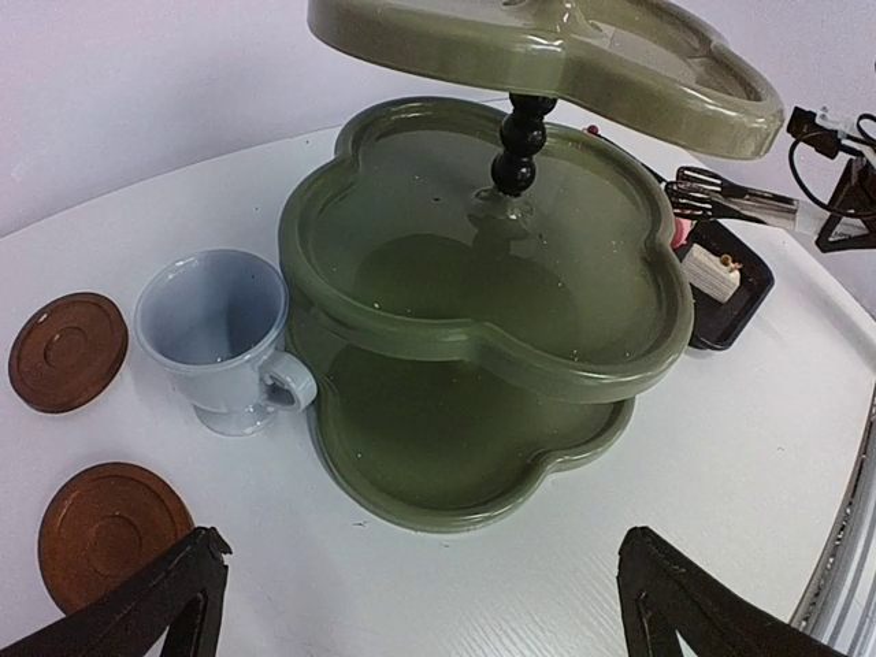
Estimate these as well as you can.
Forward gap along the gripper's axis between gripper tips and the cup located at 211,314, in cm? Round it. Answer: The cup located at 211,314: 19 cm.
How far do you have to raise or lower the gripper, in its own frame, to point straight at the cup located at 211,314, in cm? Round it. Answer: It's 3 cm down.
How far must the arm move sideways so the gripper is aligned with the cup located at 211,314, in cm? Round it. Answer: 14 cm to the left or so.
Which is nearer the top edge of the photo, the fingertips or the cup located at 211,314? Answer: The cup located at 211,314 is nearer the top of the photo than the fingertips.
